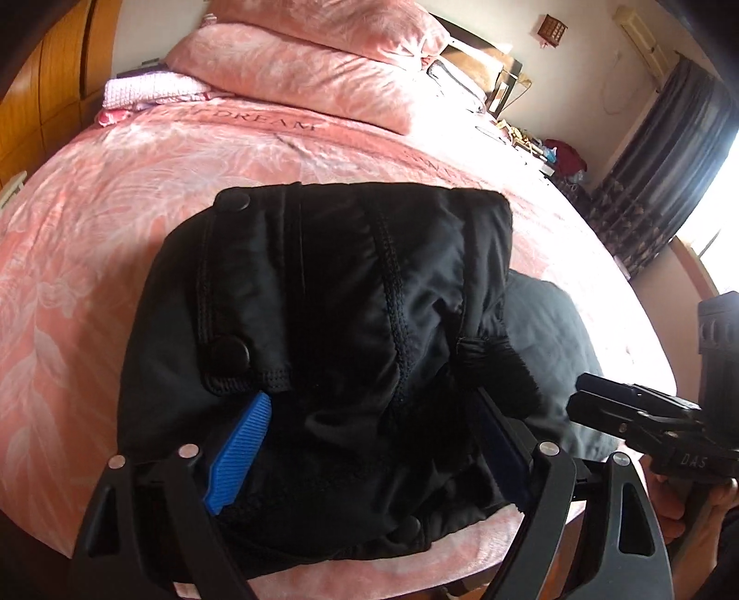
Seen from the camera, which is farther off, the spot at column 437, row 250 or the spot at column 235, row 113? Return JSON.
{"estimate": "spot at column 235, row 113"}
When you look at this picture and think about how far things are from the camera, which would you say is nearer, the spot at column 132, row 283 or the spot at column 453, row 93? Return JSON.
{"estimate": "spot at column 132, row 283"}
Figure out whether the spot at column 366, row 533 or the spot at column 141, row 192 is nearer the camera. Return JSON.
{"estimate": "spot at column 366, row 533"}
Determine the distance from the spot at column 437, row 250 to the spot at column 141, row 192. (Unit: inches) Return JSON.
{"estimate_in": 12.5}
